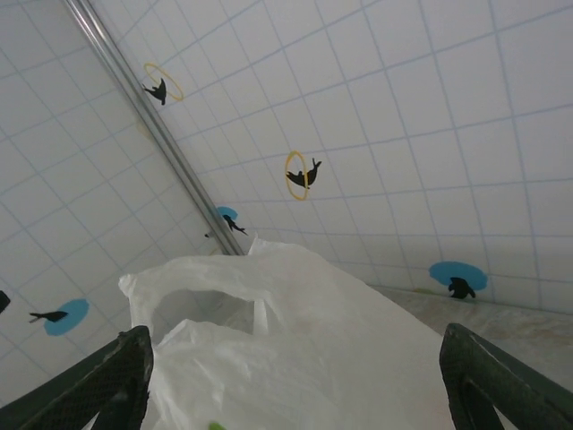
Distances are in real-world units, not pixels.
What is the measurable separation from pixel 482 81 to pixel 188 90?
0.515 meters

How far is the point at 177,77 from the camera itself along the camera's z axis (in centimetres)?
67.2

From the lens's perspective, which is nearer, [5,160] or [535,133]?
[535,133]

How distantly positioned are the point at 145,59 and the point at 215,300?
56.1 centimetres

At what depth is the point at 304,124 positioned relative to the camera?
0.559 m

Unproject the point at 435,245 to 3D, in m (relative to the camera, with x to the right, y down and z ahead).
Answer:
(0.227, 0.046, 0.544)

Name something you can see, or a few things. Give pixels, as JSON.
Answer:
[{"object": "bag", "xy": [312, 331]}]

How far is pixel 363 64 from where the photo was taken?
443 mm

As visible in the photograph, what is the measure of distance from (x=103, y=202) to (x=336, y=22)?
1.903 ft

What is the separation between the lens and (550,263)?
44.8 centimetres

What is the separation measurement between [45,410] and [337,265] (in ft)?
2.259

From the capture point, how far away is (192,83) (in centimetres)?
65.9

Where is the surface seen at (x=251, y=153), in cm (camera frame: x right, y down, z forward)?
(-7.5, -12.0, 68.0)

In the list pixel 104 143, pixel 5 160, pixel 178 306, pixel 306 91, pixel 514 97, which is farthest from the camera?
pixel 178 306

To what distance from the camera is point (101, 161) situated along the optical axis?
729mm

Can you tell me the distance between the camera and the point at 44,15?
25.90 inches

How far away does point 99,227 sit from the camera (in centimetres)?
72.7

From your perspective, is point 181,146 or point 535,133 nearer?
point 535,133
